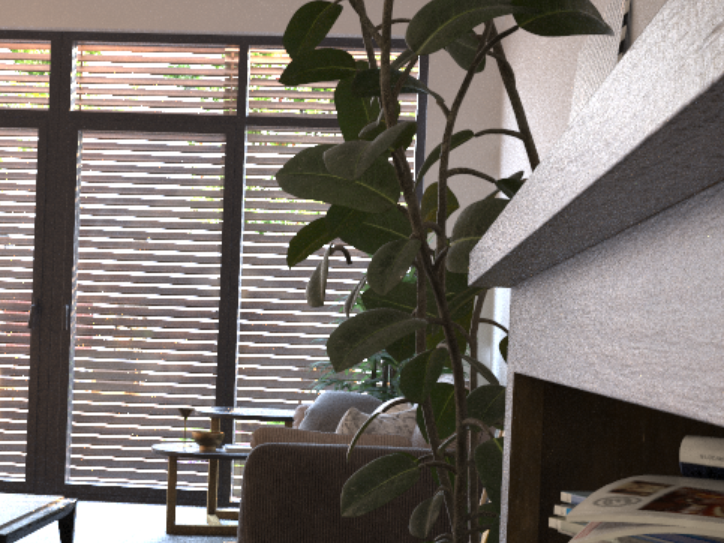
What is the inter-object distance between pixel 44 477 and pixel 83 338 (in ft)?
2.97

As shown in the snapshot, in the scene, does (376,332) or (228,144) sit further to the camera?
(228,144)

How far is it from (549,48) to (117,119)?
3.66m

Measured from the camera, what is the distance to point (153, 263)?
8281mm

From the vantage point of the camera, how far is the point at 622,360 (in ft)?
2.37

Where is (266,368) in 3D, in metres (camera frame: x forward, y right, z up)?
(8.22, -0.60, -0.60)

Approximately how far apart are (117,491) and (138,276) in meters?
1.35

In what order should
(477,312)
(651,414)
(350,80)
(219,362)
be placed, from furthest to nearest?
1. (219,362)
2. (350,80)
3. (477,312)
4. (651,414)

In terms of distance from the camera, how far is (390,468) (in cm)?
183

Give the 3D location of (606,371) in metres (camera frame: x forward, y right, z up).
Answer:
(0.78, 0.14, -0.06)

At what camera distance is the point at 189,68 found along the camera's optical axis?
8336mm

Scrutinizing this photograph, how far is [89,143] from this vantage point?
8327 millimetres

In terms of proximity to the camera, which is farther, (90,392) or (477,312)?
(90,392)

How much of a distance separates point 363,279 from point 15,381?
6.50 meters

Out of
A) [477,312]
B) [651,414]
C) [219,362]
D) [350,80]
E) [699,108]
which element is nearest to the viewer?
[699,108]

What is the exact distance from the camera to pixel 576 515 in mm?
1133

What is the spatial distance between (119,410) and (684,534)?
289 inches

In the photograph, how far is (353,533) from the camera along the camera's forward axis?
4.63 metres

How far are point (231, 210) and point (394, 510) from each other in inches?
153

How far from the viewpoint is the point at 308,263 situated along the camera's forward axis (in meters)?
8.25

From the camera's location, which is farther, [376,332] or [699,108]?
[376,332]

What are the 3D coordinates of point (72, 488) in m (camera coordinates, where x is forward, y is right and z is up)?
(8.14, -1.81, -1.35)

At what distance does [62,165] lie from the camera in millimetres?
8249
